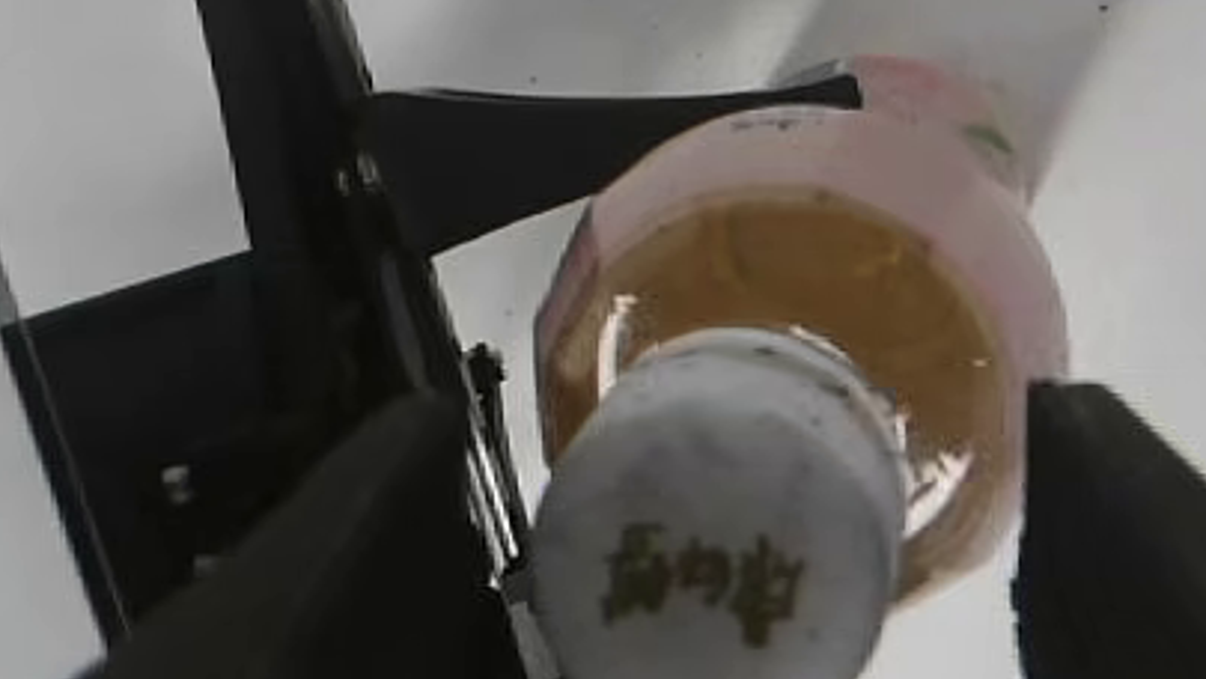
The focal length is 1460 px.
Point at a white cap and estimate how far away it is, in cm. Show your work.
Pixel: (725, 510)
Edges: (539, 513), (896, 559)
Apparent size = sqrt((896 - 539)**2 + (559 - 513)**2) = 360 px
Real size ~ 2.9 cm
Distance = focal length * real size / apparent size = 1460 * 2.9 / 360 = 11.8 cm
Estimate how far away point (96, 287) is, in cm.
36.6
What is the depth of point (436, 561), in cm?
10.7
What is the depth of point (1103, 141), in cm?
32.5
